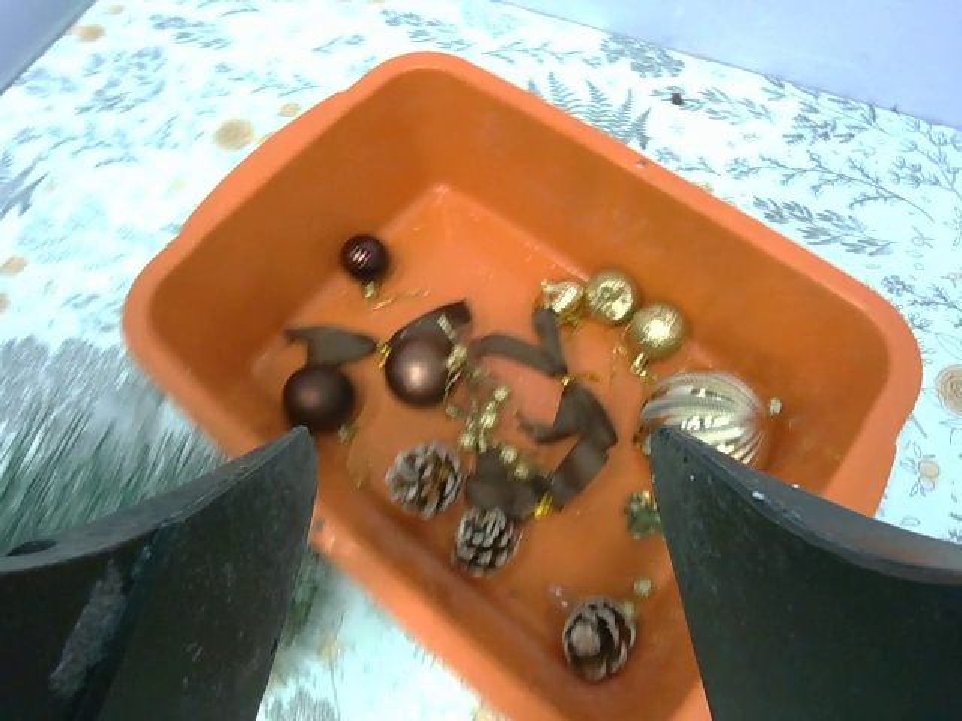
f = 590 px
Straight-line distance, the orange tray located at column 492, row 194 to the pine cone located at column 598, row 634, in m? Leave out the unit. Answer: 0.311
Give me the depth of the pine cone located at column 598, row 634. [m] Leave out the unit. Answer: 0.315
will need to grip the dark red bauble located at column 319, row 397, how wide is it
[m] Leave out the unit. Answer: 0.045
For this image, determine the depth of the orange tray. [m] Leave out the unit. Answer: 0.448
